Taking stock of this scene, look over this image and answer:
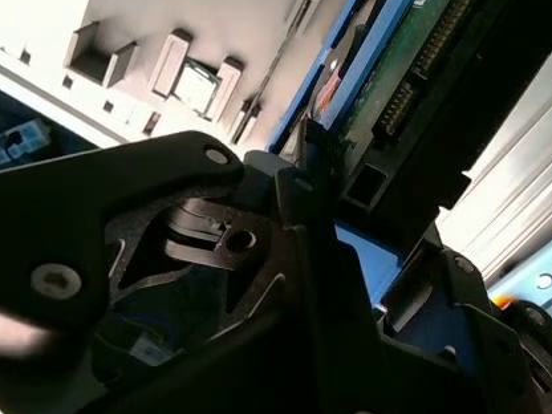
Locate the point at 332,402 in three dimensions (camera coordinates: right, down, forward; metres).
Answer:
(0.008, 0.026, 0.069)

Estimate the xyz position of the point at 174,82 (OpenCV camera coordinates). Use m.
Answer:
(-0.085, -0.105, 0.452)

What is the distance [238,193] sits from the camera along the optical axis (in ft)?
0.38

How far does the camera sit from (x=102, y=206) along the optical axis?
8.6 cm

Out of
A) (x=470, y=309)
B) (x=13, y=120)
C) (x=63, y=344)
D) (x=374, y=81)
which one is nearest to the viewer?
(x=63, y=344)

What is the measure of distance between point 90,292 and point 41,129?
142.5cm

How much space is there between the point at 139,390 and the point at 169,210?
0.148 ft

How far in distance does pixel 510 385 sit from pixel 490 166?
1.374 feet

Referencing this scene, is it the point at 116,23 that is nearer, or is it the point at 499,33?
the point at 499,33

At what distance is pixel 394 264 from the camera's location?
0.13 metres

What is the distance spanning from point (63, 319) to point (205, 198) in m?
0.04

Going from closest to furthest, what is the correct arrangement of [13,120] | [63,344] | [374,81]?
[63,344], [374,81], [13,120]

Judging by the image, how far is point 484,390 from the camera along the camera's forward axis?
84mm

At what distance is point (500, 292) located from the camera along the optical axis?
49.4 cm

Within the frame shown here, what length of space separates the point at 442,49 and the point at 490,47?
10 millimetres

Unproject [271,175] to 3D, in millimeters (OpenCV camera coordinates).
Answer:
(-1, -7, 125)

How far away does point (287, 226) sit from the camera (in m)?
0.10

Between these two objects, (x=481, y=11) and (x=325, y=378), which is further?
(x=481, y=11)

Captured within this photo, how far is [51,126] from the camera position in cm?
137.1

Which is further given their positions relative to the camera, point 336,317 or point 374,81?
point 374,81

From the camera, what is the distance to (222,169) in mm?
109

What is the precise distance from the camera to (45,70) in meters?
0.47

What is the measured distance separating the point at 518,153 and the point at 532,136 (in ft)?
0.06
